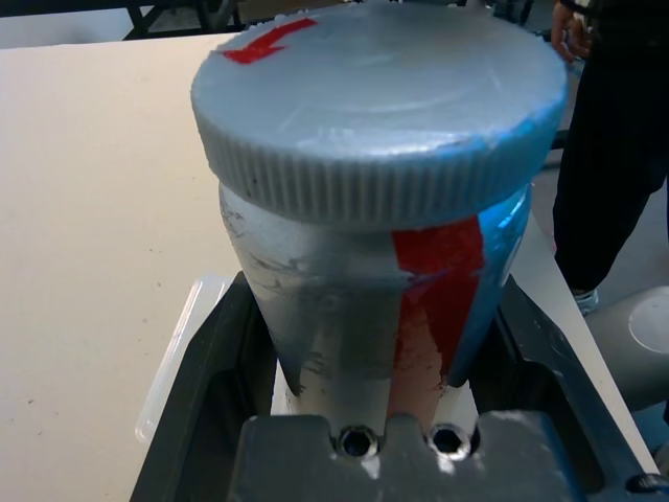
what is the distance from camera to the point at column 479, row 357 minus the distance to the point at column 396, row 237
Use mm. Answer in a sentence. Subtracting the depth of the point at column 396, row 237 from that of the point at column 479, row 357 gives 40 mm.
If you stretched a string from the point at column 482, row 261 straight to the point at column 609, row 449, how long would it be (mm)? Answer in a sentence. The Euclidean distance from the point at column 482, row 261 to the point at column 609, row 449 measures 39 mm.
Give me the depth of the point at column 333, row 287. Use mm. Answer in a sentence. From the lens, the point at column 333, row 287 is about 67 mm away.
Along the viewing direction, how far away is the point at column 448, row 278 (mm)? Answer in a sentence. By my estimate, the point at column 448, row 278 is 67 mm from the camera.
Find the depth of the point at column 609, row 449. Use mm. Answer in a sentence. Relative to the camera, the point at column 609, row 449 sits at a depth of 69 mm.
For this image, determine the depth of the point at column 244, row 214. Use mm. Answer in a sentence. The depth at the point at column 244, row 214 is 69 mm.
